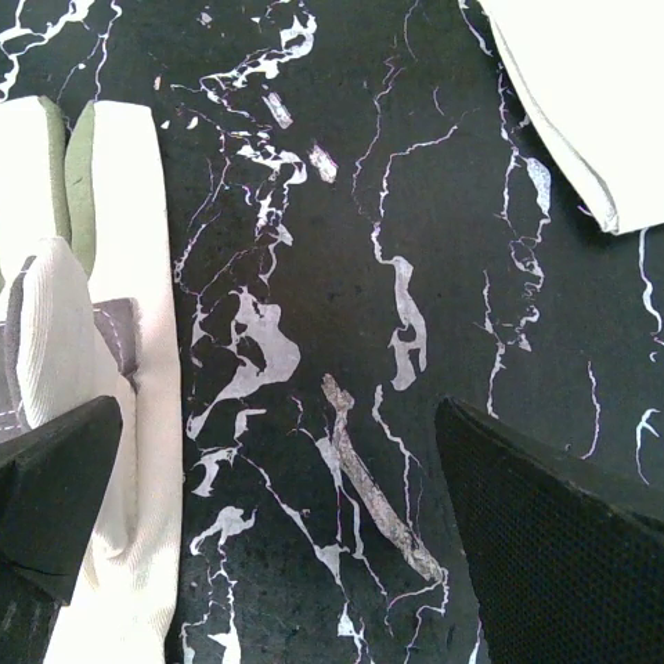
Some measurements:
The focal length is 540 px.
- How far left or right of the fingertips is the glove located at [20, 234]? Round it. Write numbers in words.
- Ten centimetres left.
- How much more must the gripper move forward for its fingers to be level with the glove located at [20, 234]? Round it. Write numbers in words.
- Eight centimetres.
